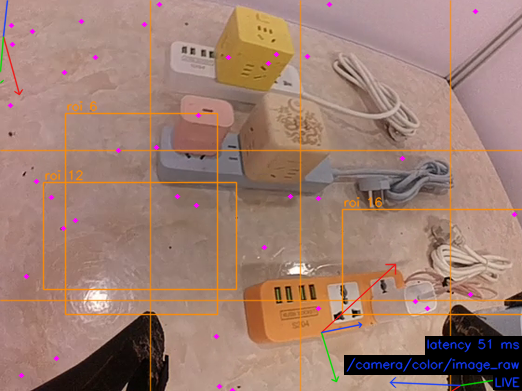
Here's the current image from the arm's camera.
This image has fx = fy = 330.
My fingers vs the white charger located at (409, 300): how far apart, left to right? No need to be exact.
4 inches right
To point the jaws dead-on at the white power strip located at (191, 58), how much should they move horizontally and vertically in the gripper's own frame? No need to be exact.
4 inches left, 2 inches up
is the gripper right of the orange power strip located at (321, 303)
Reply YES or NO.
NO
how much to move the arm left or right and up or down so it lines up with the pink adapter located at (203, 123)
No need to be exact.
3 inches left, 1 inch up
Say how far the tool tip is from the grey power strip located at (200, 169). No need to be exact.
approx. 8 inches
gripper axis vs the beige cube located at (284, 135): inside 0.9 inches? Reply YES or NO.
YES
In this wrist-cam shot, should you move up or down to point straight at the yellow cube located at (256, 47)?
up
